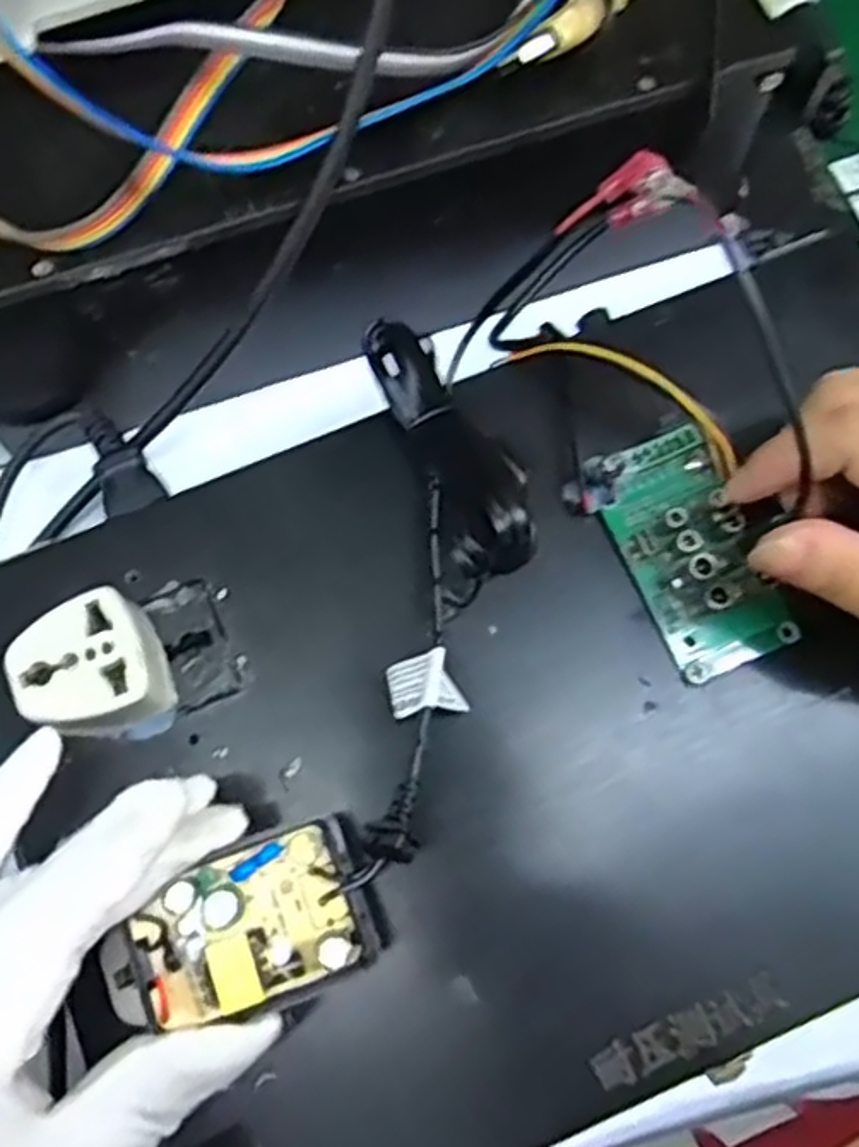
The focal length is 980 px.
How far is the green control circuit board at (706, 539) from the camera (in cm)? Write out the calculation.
Endpoints: (634, 445), (747, 663)
Actual size: about 7.9 cm
Apparent size = sqrt((747 - 634)^2 + (663 - 445)^2) = 246 px
Depth = focal length * actual size / apparent size = 980 * 7.9 / 246 = 31.5 cm
